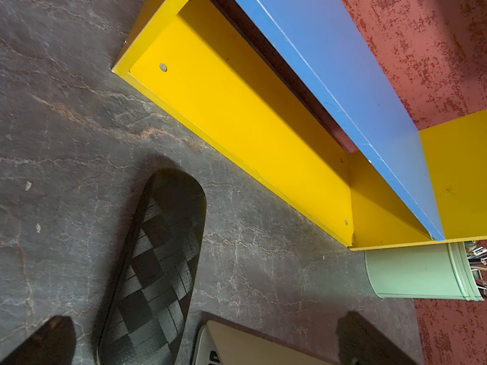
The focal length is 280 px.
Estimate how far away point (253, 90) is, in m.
0.409
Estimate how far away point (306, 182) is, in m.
0.457
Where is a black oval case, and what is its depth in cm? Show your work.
Pixel: (154, 279)
Opposite edges: (119, 274), (191, 295)
Size in the image = √((191 - 119)² + (295 - 274)²) = 75 px
Actual size ≈ 5.8 cm
Distance = focal length × actual size / size in the image = 280 × 5.8 / 75 = 21.7 cm
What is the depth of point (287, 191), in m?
0.412
